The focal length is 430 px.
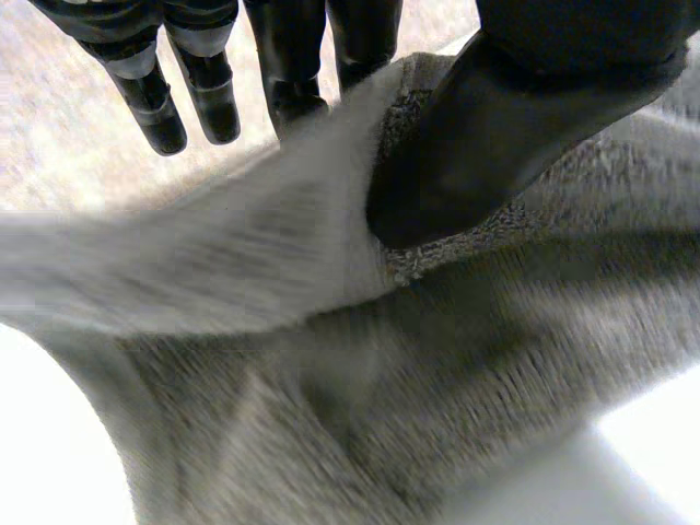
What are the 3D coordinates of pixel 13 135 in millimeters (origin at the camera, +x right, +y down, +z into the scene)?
(-436, -170, 550)

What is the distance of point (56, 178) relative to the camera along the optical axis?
0.583 m

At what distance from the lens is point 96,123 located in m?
0.571

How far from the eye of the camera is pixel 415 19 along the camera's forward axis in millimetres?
640

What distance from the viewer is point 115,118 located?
0.576 metres

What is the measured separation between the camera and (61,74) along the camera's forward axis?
1.771ft

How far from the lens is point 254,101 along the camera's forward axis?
61.9cm

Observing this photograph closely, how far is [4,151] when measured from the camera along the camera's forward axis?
554 millimetres

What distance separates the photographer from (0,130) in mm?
544

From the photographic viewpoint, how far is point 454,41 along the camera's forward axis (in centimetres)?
66.8
